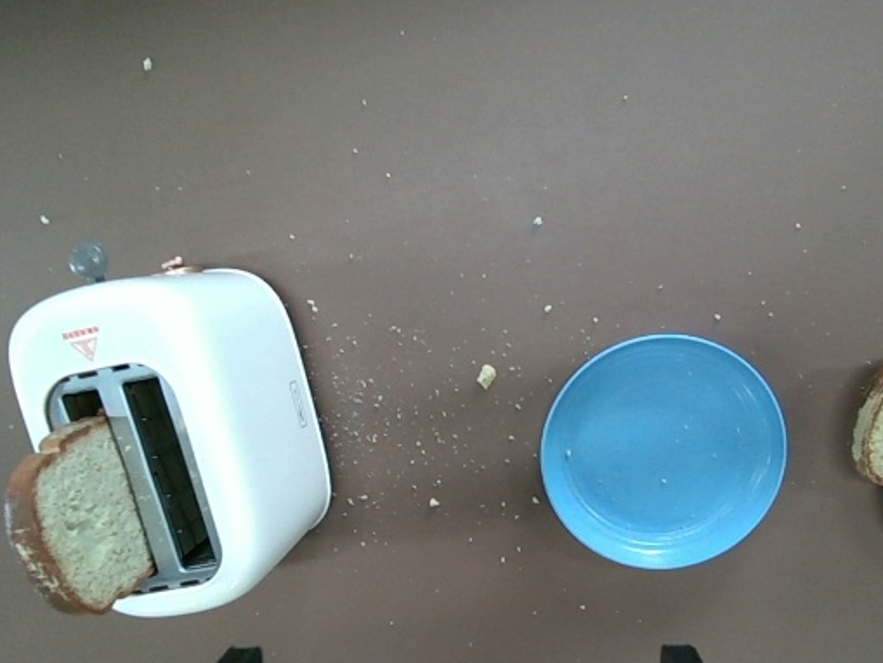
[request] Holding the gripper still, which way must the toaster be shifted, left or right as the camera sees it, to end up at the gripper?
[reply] right
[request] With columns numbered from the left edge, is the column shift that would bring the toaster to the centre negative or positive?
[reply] positive
